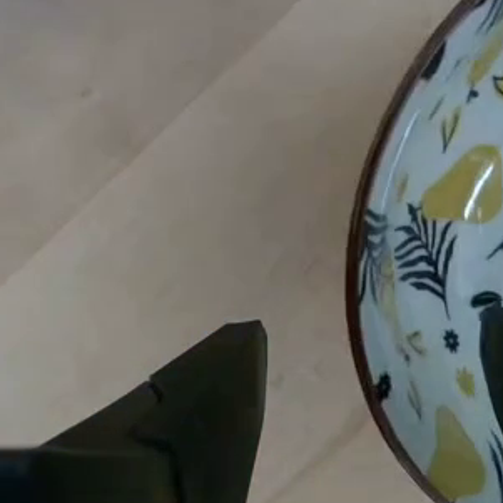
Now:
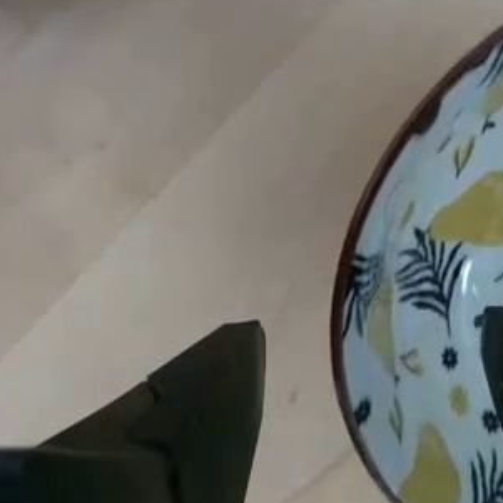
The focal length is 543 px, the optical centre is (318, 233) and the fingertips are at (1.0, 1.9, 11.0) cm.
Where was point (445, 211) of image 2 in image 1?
[434, 188]
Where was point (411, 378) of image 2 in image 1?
[419, 359]
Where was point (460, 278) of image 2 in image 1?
[453, 256]
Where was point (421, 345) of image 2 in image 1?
[423, 326]
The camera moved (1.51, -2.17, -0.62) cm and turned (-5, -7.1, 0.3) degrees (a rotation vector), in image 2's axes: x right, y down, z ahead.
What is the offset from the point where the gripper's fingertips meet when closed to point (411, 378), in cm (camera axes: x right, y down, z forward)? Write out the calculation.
Same point in image 1: (419, 359)
Lens distortion: small
Corrected for the turn = (419, 359) rotated by (5, 7.1, -0.3) degrees = (489, 312)
Disparity in x = 489 - 411 = 78 px
Pixels from centre = 489 - 318 = 171 px
Depth = (focal length * move right - pixels from centre * move ahead) / disparity = (543 * 1.51 - 171 * (-0.62)) / 78 = (819.93 - (-106.02)) / 78 = 925.95 / 78 = 11.9 cm
Right of the camera = (x - centre x) * depth / focal length = (411 - 318) * 11.9 / 543 = 2.0 cm
Down from the camera = (y - centre y) * depth / focal length = (378 - 233) * 11.9 / 543 = 3.2 cm
Offset = (right, down, depth) - fingertips = (2.0, 3.2, 11.9) - (1.0, 1.9, 11.0) = (1.0, 1.3, 0.9) cm
If I closed now, would that point be between the fingertips? maybe
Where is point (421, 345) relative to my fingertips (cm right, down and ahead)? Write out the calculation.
Same point in image 1: (423, 326)
Lens distortion: small
Corrected for the turn = (423, 326) rotated by (5, 7.1, -0.3) degrees = (494, 279)
Disparity in x = 494 - 421 = 73 px
Pixels from centre = 494 - 318 = 176 px
Depth = (focal length * move right - pixels from centre * move ahead) / disparity = (543 * 1.51 - 176 * (-0.62)) / 73 = (819.93 - (-109.12)) / 73 = 929.05 / 73 = 12.7 cm
Right of the camera = (x - centre x) * depth / focal length = (421 - 318) * 12.7 / 543 = 2.4 cm
Down from the camera = (y - centre y) * depth / focal length = (345 - 233) * 12.7 / 543 = 2.6 cm
Offset = (right, down, depth) - fingertips = (2.4, 2.6, 12.7) - (1.0, 1.9, 11.0) = (1.4, 0.7, 1.7) cm
If I closed now, would that point be between the fingertips? maybe
